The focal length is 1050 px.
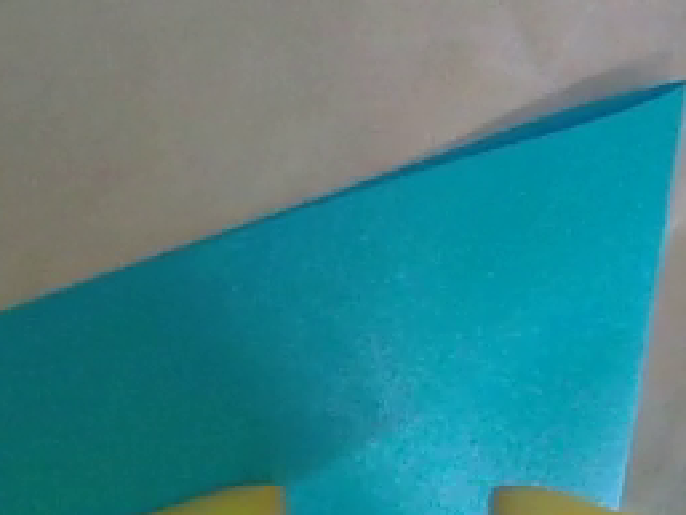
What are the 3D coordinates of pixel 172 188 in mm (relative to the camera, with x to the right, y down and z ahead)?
(-12, -5, 75)

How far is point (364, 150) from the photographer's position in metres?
0.086

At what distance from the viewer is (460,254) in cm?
10.0

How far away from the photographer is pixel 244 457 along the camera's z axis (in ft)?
0.299

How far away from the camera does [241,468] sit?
92 mm

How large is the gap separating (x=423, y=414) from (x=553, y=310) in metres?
0.020

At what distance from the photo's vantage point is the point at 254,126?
3.05 inches

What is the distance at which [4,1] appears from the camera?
0.201 feet

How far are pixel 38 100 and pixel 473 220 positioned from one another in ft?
0.153

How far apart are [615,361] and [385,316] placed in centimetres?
4.4

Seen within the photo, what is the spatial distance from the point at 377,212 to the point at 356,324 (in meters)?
0.011

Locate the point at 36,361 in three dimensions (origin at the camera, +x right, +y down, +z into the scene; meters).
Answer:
(-0.021, 0.007, 0.073)

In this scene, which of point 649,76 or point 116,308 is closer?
point 116,308

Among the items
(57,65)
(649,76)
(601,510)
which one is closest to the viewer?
(57,65)

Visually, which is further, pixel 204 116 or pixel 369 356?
pixel 369 356

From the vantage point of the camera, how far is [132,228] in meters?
0.074

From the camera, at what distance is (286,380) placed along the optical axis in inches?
3.59

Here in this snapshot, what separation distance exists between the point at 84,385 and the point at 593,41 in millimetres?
59

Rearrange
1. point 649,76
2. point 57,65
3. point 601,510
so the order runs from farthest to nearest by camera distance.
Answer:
point 649,76
point 601,510
point 57,65

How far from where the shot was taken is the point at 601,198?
0.370 ft

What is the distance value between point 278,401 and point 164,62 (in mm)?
34

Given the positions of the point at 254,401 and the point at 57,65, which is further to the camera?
the point at 254,401

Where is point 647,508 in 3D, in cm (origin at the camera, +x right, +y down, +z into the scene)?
(4.4, 3.6, 15.4)
